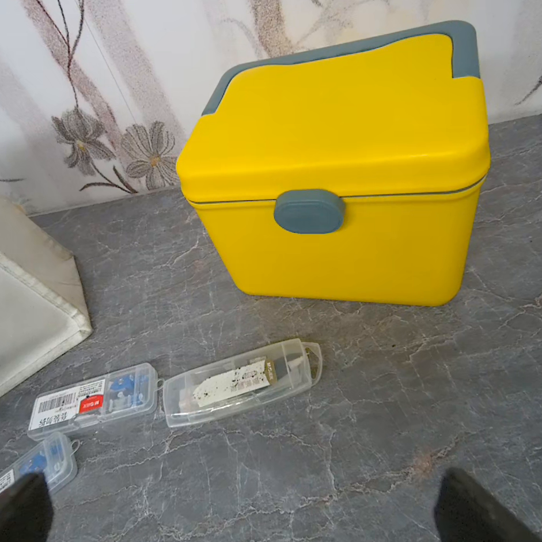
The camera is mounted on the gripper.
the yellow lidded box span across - 8 inches
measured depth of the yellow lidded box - 10 inches
